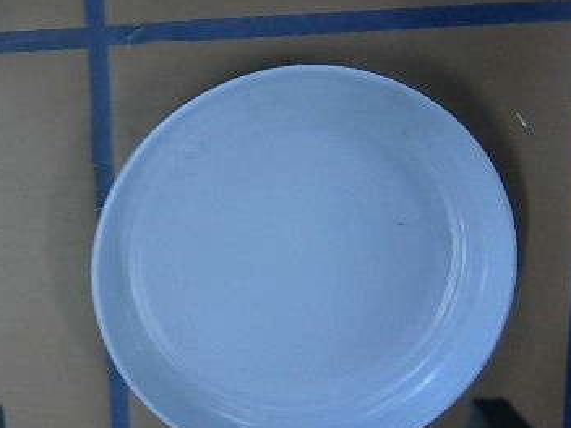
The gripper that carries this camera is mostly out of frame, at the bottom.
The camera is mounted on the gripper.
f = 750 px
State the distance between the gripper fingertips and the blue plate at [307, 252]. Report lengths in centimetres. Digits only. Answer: 19.4
